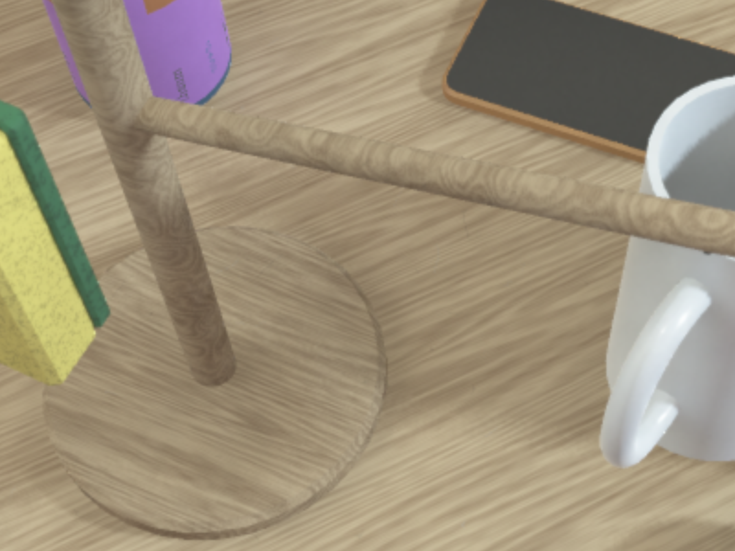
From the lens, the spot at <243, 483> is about 57.1 cm away.
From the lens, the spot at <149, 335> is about 60.7 cm away.
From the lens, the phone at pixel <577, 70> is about 67.0 cm away.
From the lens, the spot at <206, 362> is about 57.6 cm away.
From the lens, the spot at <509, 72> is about 67.2 cm away.
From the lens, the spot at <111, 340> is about 60.7 cm away.
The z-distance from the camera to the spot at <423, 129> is 66.9 cm.
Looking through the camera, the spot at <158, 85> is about 65.3 cm away.
